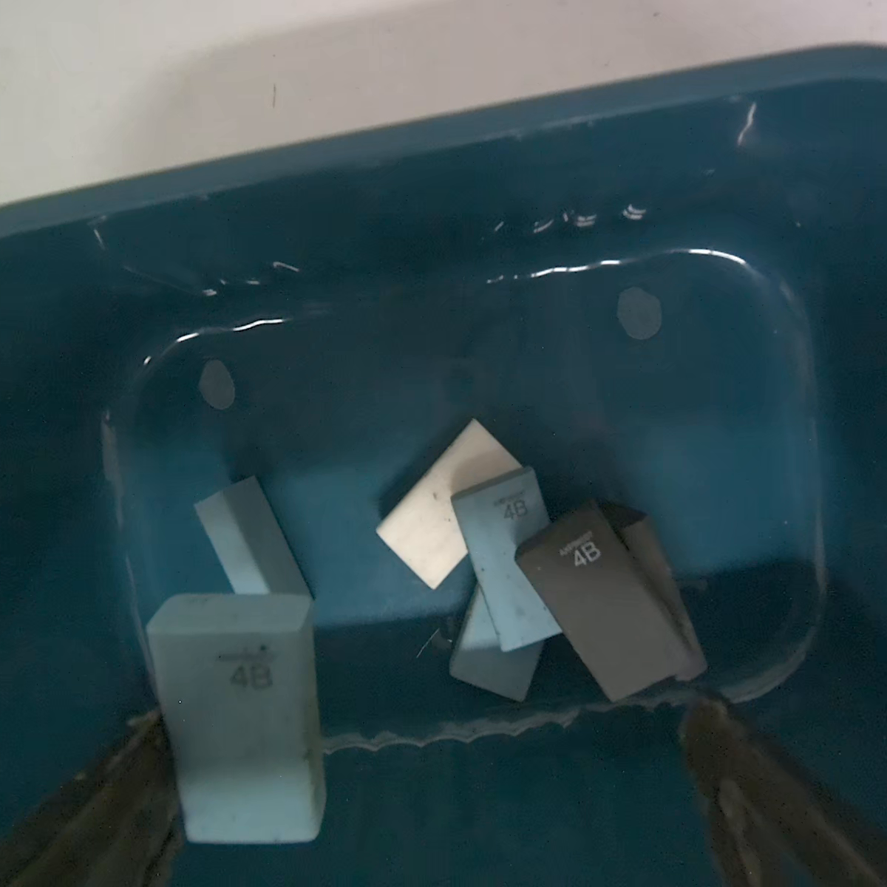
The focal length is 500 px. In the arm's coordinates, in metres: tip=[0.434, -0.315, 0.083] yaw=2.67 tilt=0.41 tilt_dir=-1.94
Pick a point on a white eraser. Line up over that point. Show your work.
White eraser: at (417, 528)
Going straight down, the gripper lands at: (453, 589)
Error right in the image ≈ -0.011 m
Error up in the image ≈ 0.021 m
Image right, in the arm's axes = (cos(yaw), sin(yaw)) = (cos(2.67), sin(2.67)) = (-0.891, 0.454)
Image up, in the arm's axes = (-sin(yaw), cos(yaw)) = (-0.454, -0.891)
Move = error right × image right + error up × image up = -0.011 × (-0.891, 0.454) + 0.021 × (-0.454, -0.891) = (0.000, -0.024) m
Target = tip + move = (0.434, -0.315) + (0.000, -0.024) = (0.434, -0.339) m
Distance to move = √(0.000² + (-0.024)²) = 0.024 m
Already lined up (within 0.02 m)? 0.024 ≥ 0.02, so no
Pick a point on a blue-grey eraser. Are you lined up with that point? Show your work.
Blue-grey eraser: at (502, 515)
Going straight down, the gripper lands at: (453, 589)
Error right in the image ≈ 0.014 m
Error up in the image ≈ 0.027 m
Image right, in the arm's axes = (cos(yaw), sin(yaw)) = (cos(2.67), sin(2.67)) = (-0.891, 0.454)
Image up, in the arm's axes = (-sin(yaw), cos(yaw)) = (-0.454, -0.891)
Move = error right × image right + error up × image up = 0.014 × (-0.891, 0.454) + 0.027 × (-0.454, -0.891) = (-0.025, -0.018) m
Target = tip + move = (0.434, -0.315) + (-0.025, -0.018) = (0.409, -0.333) m
Distance to move = √((-0.025)² + (-0.018)²) = 0.031 m
Lined up (within 0.02 m)? 0.031 ≥ 0.02, so no
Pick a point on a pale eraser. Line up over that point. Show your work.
Pale eraser: at (502, 673)
Going straight down, the gripper lands at: (453, 589)
Error right in the image ≈ 0.015 m
Error up in the image ≈ -0.023 m
Image right, in the arm's axes = (cos(yaw), sin(yaw)) = (cos(2.67), sin(2.67)) = (-0.891, 0.454)
Image up, in the arm's axes = (-sin(yaw), cos(yaw)) = (-0.454, -0.891)
Move = error right × image right + error up × image up = 0.015 × (-0.891, 0.454) + (-0.023) × (-0.454, -0.891) = (-0.003, 0.027) m
Target = tip + move = (0.434, -0.315) + (-0.003, 0.027) = (0.431, -0.288) m
Distance to move = √((-0.003)² + 0.027²) = 0.027 m
Already lined up (within 0.02 m)? 0.027 ≥ 0.02, so no
